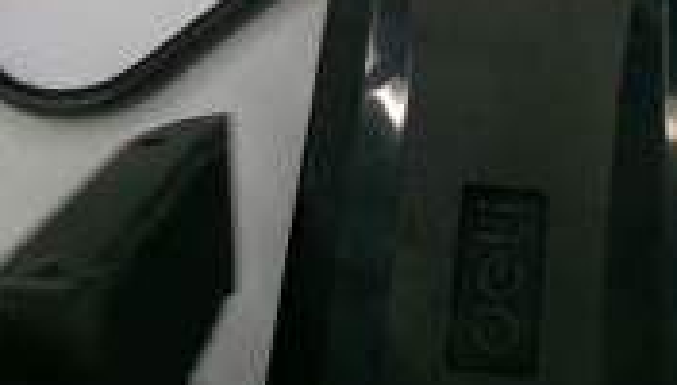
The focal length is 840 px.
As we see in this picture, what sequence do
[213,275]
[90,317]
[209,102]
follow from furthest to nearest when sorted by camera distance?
[209,102] → [213,275] → [90,317]

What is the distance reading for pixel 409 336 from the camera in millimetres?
92

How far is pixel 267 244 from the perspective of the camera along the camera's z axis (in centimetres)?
12.3

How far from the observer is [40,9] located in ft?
0.445

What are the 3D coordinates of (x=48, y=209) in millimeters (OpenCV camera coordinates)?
(-42, 2, 129)

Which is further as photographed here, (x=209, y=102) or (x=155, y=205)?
(x=209, y=102)

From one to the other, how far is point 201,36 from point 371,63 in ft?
0.132

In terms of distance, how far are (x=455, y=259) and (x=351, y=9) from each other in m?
0.034

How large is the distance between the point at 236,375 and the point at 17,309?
0.055 m

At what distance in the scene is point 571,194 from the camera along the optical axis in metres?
0.093

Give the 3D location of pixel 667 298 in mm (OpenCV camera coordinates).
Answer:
(36, 12, 89)

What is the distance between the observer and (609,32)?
3.82 inches

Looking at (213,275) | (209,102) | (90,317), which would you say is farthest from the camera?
(209,102)

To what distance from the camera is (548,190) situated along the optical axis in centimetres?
9.3

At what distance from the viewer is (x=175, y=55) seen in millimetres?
130

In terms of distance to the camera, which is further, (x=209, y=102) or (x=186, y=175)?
(x=209, y=102)

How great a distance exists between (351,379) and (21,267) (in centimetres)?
3.7

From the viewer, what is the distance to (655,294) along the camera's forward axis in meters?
0.089

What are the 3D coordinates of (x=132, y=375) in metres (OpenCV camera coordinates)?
(-0.017, 0.015, 0.073)

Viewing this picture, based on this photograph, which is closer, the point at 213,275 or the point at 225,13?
the point at 213,275

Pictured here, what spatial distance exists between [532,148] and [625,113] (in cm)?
1.2

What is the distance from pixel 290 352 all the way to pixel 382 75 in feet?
0.110

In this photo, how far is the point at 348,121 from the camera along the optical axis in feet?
0.325
